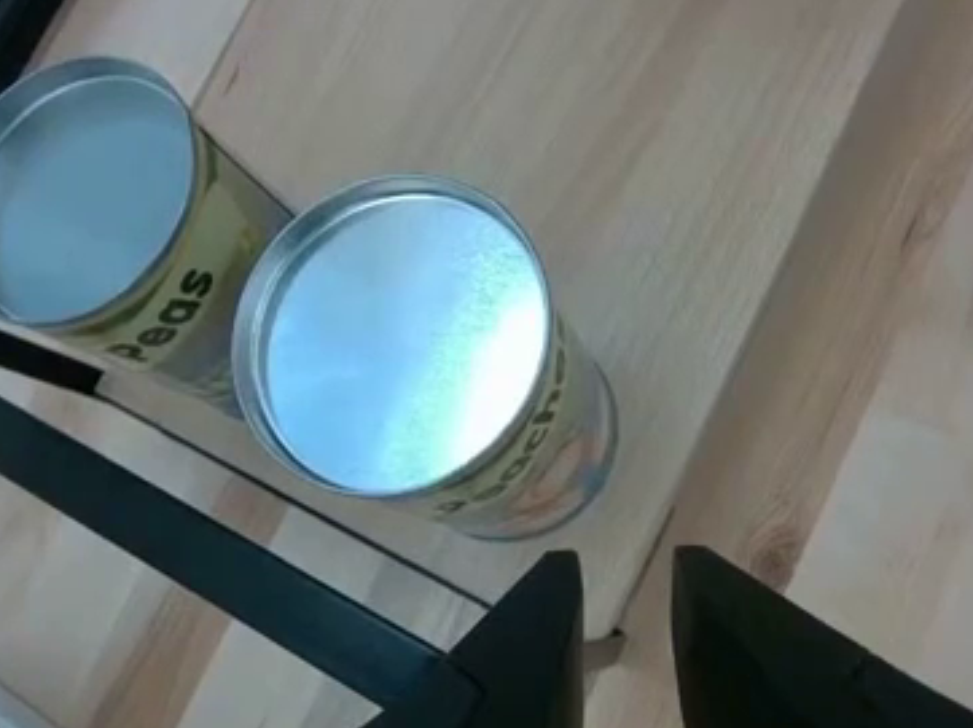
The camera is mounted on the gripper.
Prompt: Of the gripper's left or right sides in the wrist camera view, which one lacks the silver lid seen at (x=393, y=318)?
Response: right

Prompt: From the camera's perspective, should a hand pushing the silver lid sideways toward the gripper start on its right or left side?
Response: left

